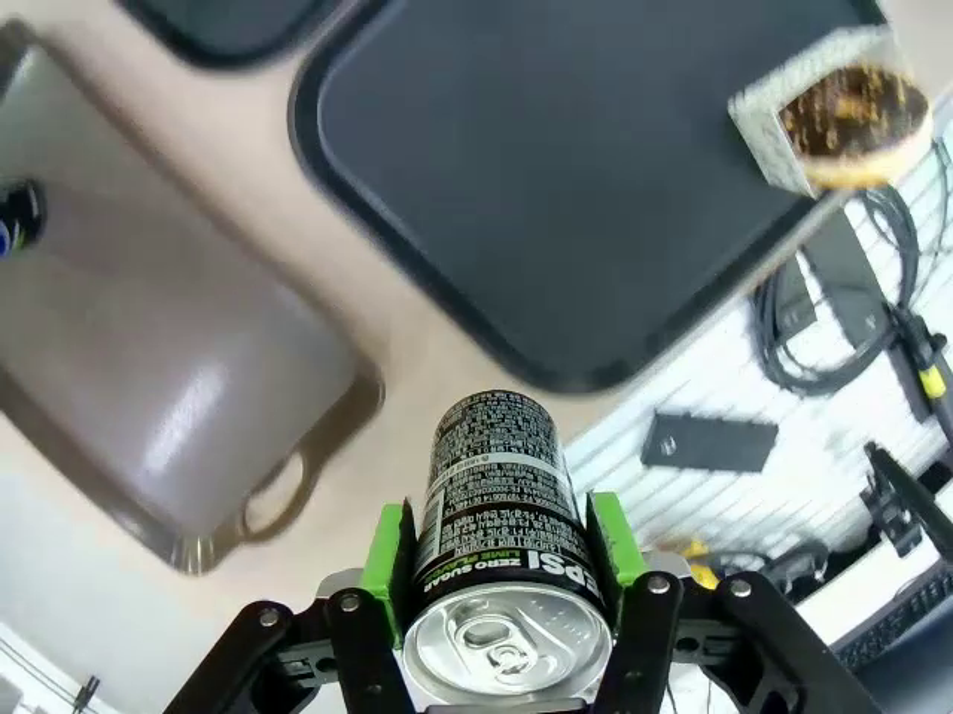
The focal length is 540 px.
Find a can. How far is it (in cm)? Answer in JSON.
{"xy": [511, 628], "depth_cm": 10.4}
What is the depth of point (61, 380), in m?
0.34
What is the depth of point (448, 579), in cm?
10.8
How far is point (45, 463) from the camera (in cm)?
38.3
